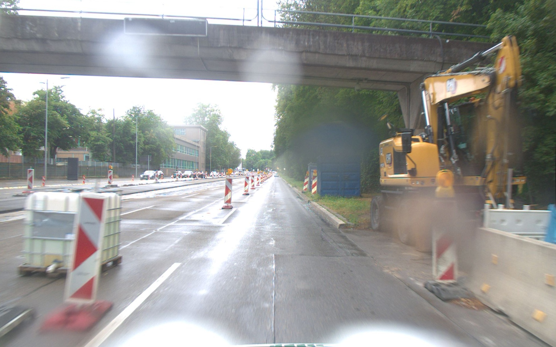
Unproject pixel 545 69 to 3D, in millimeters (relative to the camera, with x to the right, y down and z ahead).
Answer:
(7428, -2719, 13220)

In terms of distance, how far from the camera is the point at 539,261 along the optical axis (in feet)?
15.9

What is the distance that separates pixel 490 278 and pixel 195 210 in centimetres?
1442

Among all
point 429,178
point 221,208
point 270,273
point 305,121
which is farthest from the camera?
point 305,121

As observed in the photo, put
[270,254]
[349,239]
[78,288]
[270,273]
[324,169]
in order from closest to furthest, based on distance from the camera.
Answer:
[78,288] < [270,273] < [270,254] < [349,239] < [324,169]

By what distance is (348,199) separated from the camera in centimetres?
2396

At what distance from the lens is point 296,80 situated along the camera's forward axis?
56.3ft

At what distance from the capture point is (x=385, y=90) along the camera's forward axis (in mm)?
18084

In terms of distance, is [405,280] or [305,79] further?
[305,79]

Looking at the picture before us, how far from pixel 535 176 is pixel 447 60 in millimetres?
4490

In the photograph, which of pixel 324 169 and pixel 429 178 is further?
pixel 324 169

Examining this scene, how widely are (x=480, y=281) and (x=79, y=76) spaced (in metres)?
16.4

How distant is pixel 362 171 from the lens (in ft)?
106

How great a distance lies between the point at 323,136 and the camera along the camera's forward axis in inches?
1648

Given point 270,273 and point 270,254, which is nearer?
point 270,273

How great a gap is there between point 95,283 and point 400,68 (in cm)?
1222

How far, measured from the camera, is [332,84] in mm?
17489

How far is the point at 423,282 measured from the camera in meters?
6.85

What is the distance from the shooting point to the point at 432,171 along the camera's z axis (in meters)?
10.5

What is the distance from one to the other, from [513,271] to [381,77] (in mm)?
11358

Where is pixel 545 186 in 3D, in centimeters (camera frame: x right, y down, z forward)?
(796, 47, 1414)

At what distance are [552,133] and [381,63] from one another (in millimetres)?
5262

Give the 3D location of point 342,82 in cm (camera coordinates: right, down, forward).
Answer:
(214, -301, 1669)
